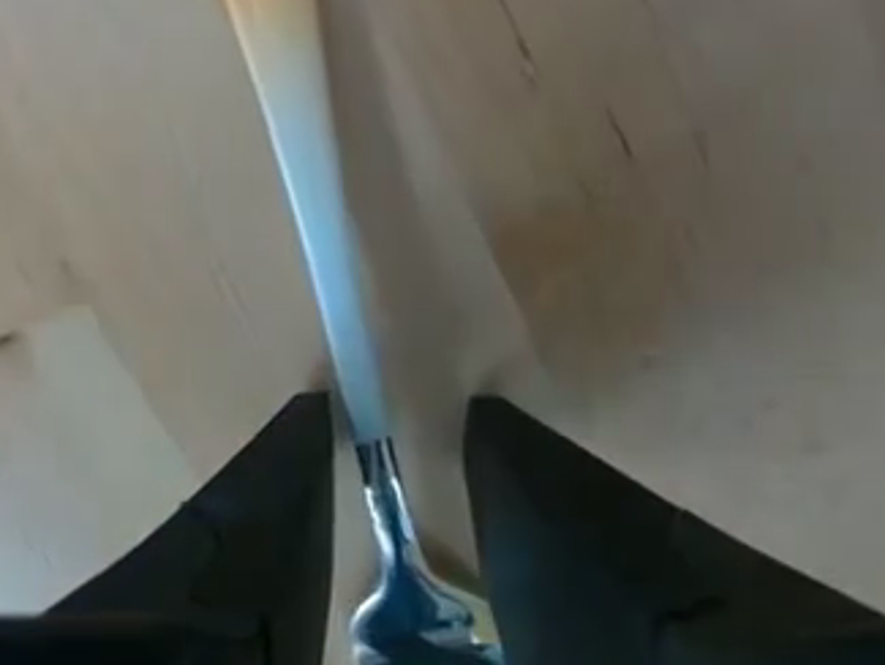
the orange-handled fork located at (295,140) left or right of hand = left
